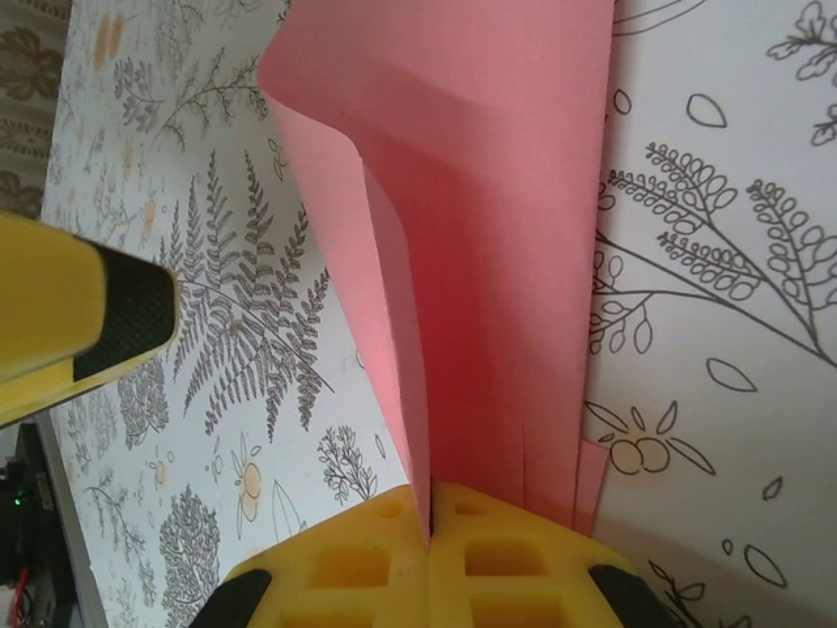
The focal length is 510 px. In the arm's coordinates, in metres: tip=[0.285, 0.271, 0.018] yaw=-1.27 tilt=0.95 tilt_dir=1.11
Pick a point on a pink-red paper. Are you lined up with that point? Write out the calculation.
Pink-red paper: pixel (440, 121)
Spot straight below the gripper: (456, 501)
Error right in the picture ≈ 0.004 m
Error up in the picture ≈ 0.074 m
Picture right, in the arm's axes = (cos(yaw), sin(yaw)) = (cos(-1.27), sin(-1.27)) = (0.296, -0.955)
Picture up, in the arm's axes = (-sin(yaw), cos(yaw)) = (0.955, 0.296)
Move = error right * picture right + error up * picture up = 0.004 * (0.296, -0.955) + 0.074 * (0.955, 0.296) = (0.072, 0.018) m
Goal = tip + move = (0.285, 0.271) + (0.072, 0.018) = (0.357, 0.289) m
Length of the move = sqrt(0.072^2 + 0.018^2) = 0.074 m
Lined up (within 0.02 m)? 0.074 >= 0.02, so no
